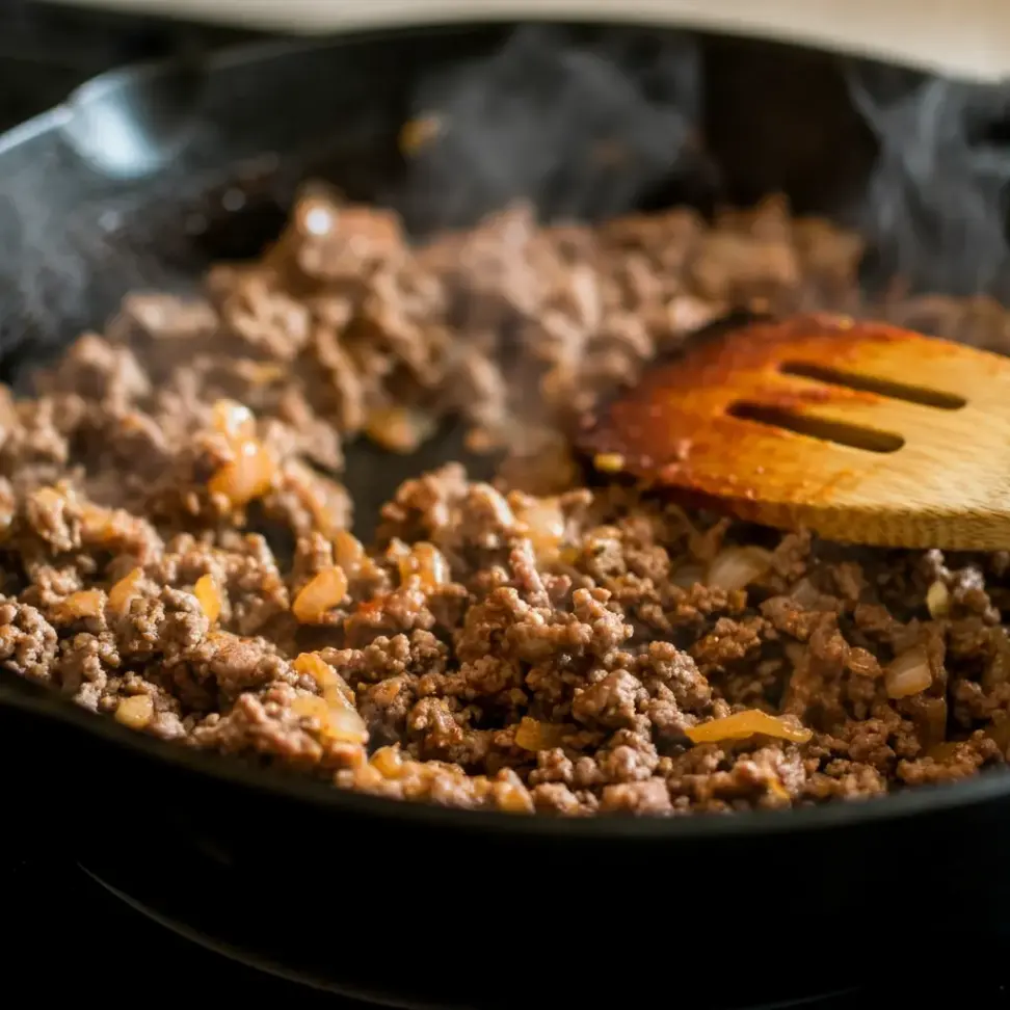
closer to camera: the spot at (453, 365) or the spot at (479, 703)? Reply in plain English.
That's the spot at (479, 703).
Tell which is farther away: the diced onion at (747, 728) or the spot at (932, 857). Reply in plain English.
That's the diced onion at (747, 728).
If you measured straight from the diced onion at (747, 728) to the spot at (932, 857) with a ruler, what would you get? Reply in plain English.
About 5.2 cm.
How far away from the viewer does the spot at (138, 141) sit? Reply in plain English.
It's about 43.3 cm away.
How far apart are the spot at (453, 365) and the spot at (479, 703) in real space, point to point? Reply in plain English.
My estimate is 11.3 cm.
